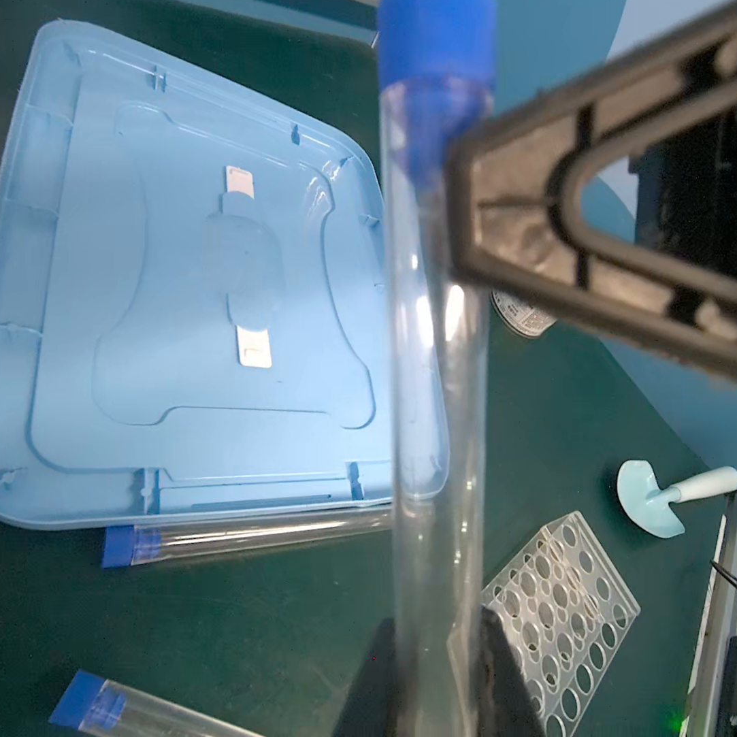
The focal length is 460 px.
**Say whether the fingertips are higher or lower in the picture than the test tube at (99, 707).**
higher

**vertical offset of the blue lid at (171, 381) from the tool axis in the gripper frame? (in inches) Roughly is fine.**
1 in down

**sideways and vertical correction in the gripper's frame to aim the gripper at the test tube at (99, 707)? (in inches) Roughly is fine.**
5 in left / 4 in down

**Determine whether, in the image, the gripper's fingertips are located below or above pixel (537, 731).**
above

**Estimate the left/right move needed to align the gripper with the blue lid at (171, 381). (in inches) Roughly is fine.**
5 in left

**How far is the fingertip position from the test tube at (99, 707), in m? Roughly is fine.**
0.16 m

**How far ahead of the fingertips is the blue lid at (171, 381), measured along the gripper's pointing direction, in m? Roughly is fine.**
0.15 m

